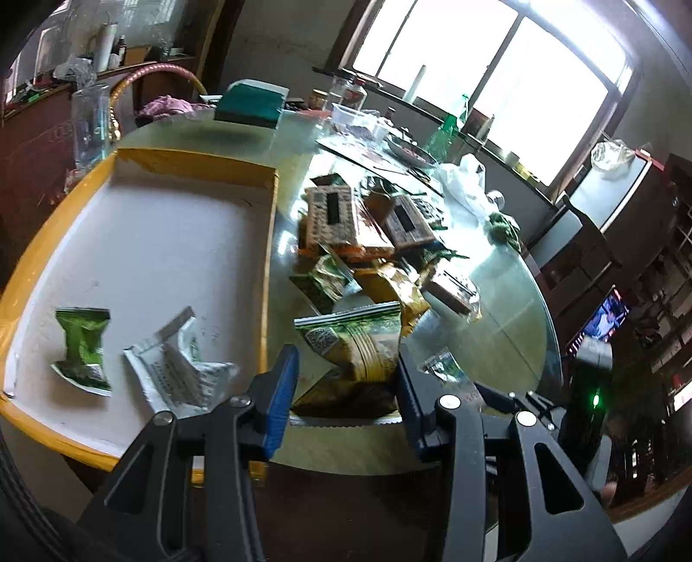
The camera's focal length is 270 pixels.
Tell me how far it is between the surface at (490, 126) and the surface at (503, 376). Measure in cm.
I'd say 161.4 cm.
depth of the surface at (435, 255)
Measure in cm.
Depth: 35.2 cm.
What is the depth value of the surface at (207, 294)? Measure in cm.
I'd estimate 20.2 cm.
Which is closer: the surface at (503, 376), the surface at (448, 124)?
It looks like the surface at (503, 376) is nearer.
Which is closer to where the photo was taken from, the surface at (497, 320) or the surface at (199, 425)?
the surface at (199, 425)
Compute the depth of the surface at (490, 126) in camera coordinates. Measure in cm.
125.7 cm or so.
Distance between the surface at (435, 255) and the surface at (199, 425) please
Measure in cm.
Straight line: 34.4 cm.
